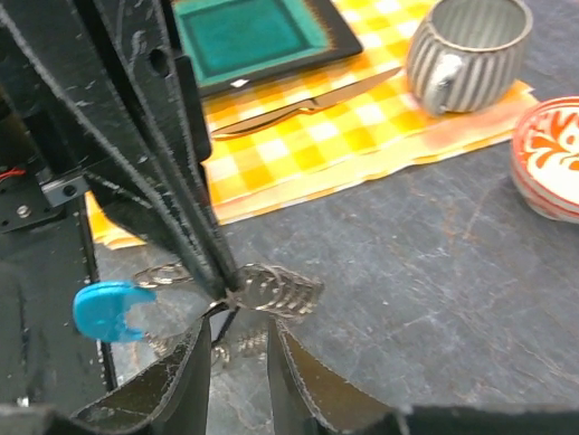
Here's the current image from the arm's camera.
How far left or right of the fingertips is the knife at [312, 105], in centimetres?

That's 7.3 centimetres to the right.

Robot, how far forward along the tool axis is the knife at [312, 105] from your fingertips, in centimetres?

Looks like 33.4 centimetres.

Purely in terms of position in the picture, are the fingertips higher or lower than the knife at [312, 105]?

The fingertips are lower in the picture.

